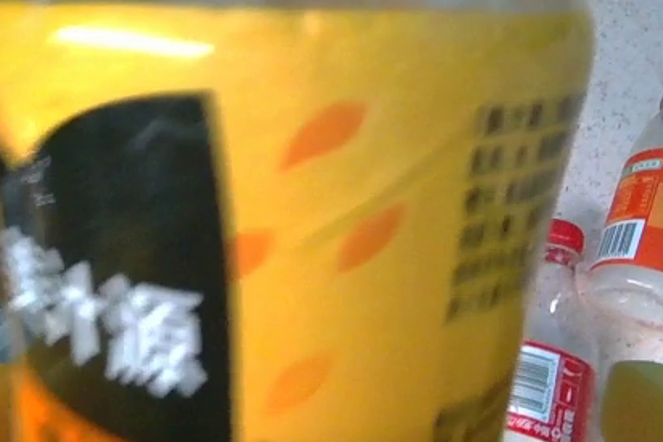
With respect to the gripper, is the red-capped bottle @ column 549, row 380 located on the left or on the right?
right
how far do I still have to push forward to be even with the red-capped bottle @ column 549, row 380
about 0.159 meters
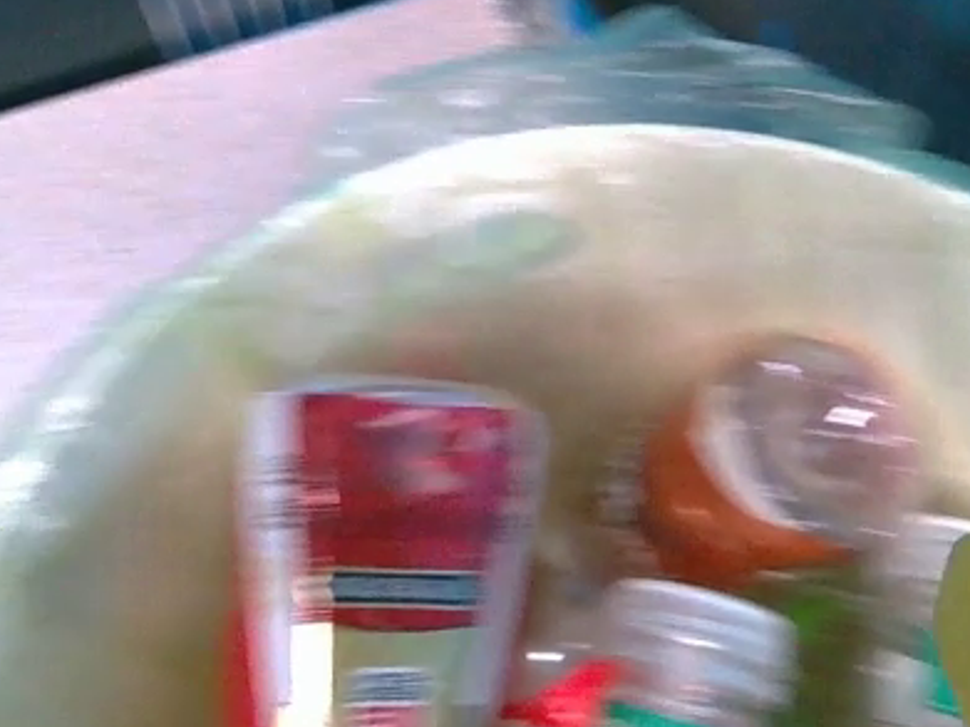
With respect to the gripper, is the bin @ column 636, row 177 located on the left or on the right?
right
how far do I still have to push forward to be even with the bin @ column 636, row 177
about 0.141 meters
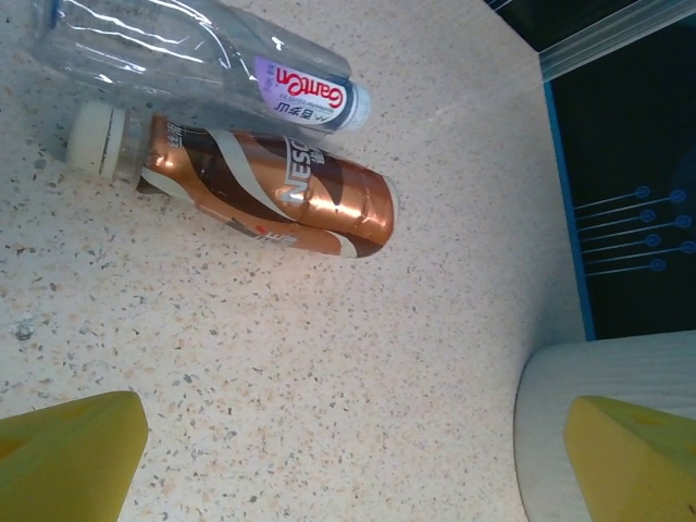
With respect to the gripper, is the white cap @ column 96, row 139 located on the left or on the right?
left
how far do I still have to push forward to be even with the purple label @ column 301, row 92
about 0.178 meters
